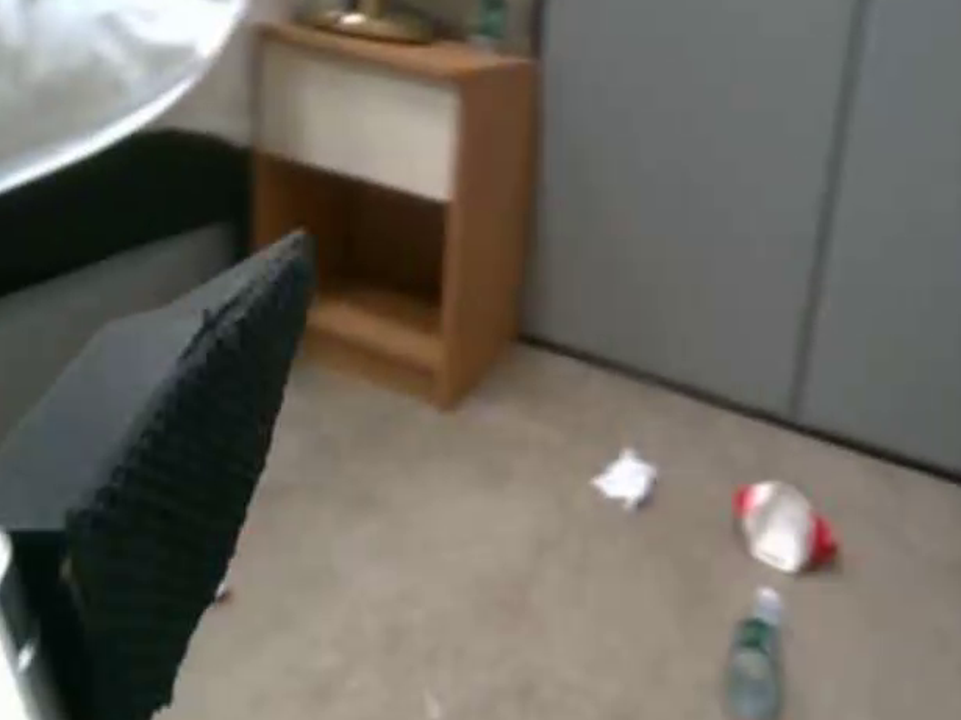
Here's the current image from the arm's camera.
If I drew a straight line from the red-and-white cup to the bottle, how long would it be? Roughly is fine.
Answer: 0.25 m
Looking at the picture, what's the actual width of the red-and-white cup? Roughly is fine.
Answer: 0.11 m
Who is nearer to the camera, the white tissue or the bottle?
Answer: the bottle
Compute the depth of the red-and-white cup in camera coordinates. Roughly is fine.
Answer: 1.04 m
